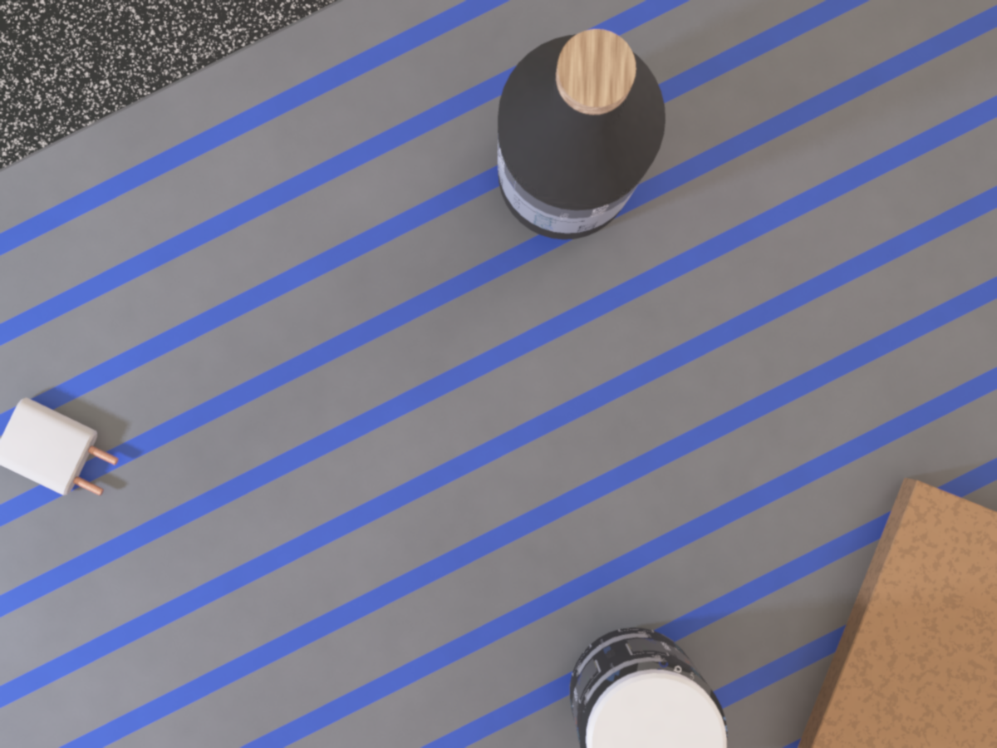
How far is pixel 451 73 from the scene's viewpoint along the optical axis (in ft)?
3.083

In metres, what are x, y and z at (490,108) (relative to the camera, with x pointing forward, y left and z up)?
(0.940, 0.004, 0.150)

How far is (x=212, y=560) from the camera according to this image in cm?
93.6

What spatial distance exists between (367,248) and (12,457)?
0.749 feet

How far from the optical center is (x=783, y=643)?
936mm

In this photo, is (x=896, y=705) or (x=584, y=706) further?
(x=896, y=705)

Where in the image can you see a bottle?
(577, 133)

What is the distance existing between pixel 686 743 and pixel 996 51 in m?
0.432

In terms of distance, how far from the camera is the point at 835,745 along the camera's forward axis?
0.905 m

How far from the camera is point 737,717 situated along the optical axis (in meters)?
0.935

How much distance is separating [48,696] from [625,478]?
34.7 centimetres

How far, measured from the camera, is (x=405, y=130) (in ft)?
3.082

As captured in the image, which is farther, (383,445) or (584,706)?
(383,445)

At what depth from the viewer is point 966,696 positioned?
2.971 feet

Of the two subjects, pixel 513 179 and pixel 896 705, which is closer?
pixel 513 179

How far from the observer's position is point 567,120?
68.5 centimetres

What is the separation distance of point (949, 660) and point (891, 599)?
1.80 inches

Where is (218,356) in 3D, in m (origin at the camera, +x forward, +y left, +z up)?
(0.938, 0.158, 0.010)
